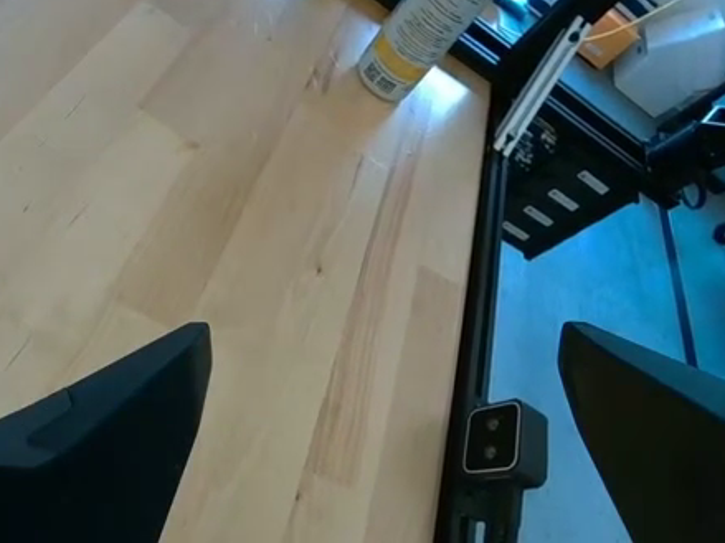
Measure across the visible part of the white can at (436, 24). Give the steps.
Physical span ≈ 5.4 cm
Edges: (403, 0), (456, 39)
Span in the image = √((456 - 403)² + (39 - 0)²) = 66 px
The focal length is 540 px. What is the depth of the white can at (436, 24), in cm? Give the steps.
Depth = focal length × physical span / span in the image = 540 × 5.4 / 66 = 44.2 cm
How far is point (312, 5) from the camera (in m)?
0.512
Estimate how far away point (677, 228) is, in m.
2.548
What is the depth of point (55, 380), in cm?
26.2
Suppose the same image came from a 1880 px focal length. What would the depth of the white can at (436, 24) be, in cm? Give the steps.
Depth = focal length × physical span / span in the image = 1880 × 5.4 / 66 = 153.8 cm
